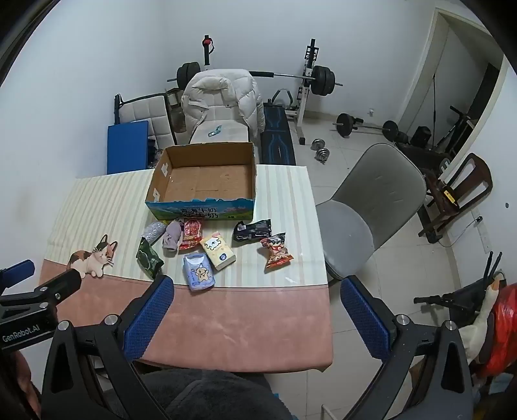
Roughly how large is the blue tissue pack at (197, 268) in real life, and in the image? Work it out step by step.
Physical size ~ 10.0 cm
Edges: (193, 253), (203, 289)
Size in the image = sqrt((203 - 193)**2 + (289 - 253)**2) = 37 px
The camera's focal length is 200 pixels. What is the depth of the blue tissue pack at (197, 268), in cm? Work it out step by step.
Distance from the camera = focal length * physical size / size in the image = 200 * 10.0 / 37 = 54.1 cm
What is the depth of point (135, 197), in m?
0.665
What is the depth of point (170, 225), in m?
0.575
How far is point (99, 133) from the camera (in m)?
0.837
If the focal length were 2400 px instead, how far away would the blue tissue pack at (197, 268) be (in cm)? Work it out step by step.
Distance from the camera = focal length * physical size / size in the image = 2400 * 10.0 / 37 = 648.6 cm
